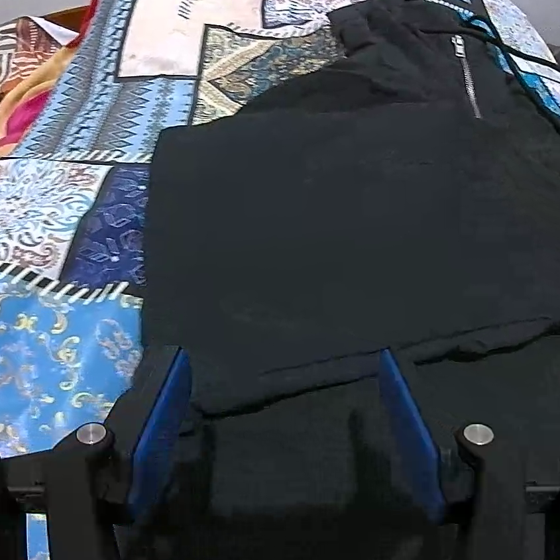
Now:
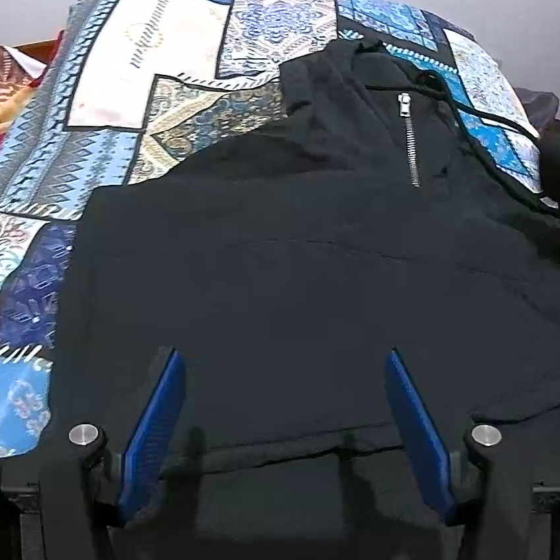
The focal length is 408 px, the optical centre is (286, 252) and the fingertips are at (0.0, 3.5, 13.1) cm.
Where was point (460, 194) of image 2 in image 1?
[517, 129]
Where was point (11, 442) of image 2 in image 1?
[99, 387]
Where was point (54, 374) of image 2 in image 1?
[143, 310]
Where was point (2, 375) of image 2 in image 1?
[85, 316]
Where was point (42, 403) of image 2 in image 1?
[132, 342]
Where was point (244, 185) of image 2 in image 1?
[328, 117]
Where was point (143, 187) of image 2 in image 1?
[218, 125]
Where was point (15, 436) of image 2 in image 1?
[103, 379]
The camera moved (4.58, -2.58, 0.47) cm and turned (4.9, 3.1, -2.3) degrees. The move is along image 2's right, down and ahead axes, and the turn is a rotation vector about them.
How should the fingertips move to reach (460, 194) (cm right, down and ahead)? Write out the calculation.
Match in image 1: (517, 129)
Lens distortion: too large to triangulate
Depth by eye ≈ 33.2 cm
Right of the camera ≈ 15.2 cm
Down from the camera ≈ -5.1 cm
Offset = (right, down, depth) - fingertips = (15.2, -5.1, 33.2) - (0.0, 3.5, 13.1) = (15.2, -8.6, 20.1) cm
Would closing now pinch that exact spot? no
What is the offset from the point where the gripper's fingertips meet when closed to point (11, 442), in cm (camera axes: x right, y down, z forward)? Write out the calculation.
Match in image 1: (99, 387)
Lens distortion: too large to triangulate
Depth by eye ≈ 17.6 cm
Right of the camera ≈ -15.8 cm
Down from the camera ≈ 10.9 cm
Offset = (right, down, depth) - fingertips = (-15.8, 10.9, 17.6) - (0.0, 3.5, 13.1) = (-15.8, 7.4, 4.5) cm
Would closing now pinch that exact spot? no
